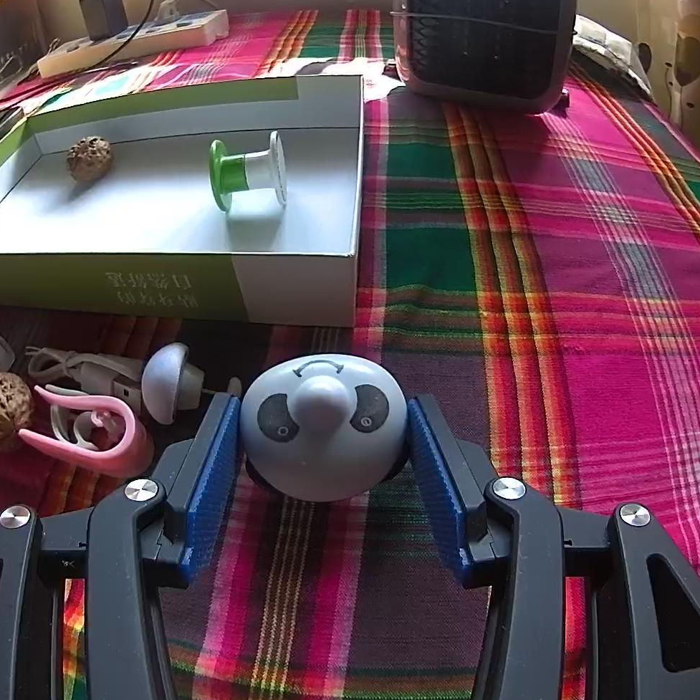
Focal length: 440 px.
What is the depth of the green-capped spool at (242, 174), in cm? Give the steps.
True size ≈ 3.3 cm
Endpoints: (209, 179), (284, 168)
Size in pixels = √((284 - 209)² + (179 - 168)²) = 76 px
Depth = focal length × true size / size in pixels = 440 × 3.3 / 76 = 19.1 cm
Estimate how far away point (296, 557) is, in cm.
10.6
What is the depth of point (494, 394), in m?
0.135
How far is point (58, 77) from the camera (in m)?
0.422
